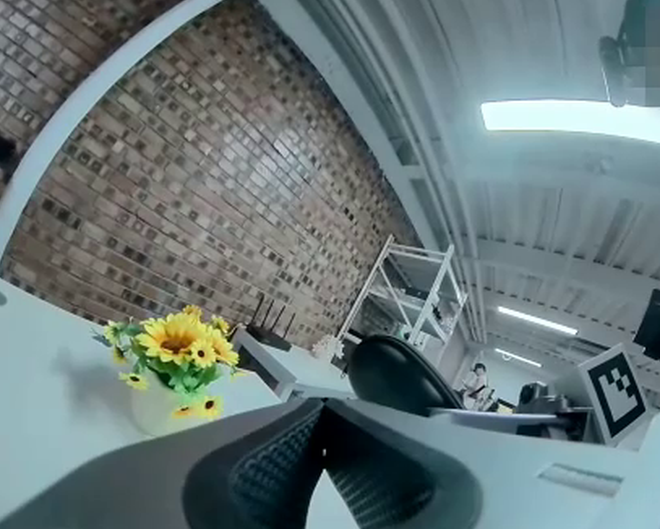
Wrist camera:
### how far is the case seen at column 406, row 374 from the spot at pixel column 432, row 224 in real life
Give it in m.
approx. 3.033 meters

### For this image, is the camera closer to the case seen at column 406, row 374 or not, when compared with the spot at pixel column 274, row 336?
yes

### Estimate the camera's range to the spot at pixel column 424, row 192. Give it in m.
approx. 2.517 meters

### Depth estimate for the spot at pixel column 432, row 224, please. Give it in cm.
approx. 289.4 centimeters

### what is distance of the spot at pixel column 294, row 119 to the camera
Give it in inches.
approx. 52.7 inches

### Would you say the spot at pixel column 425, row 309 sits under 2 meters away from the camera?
yes

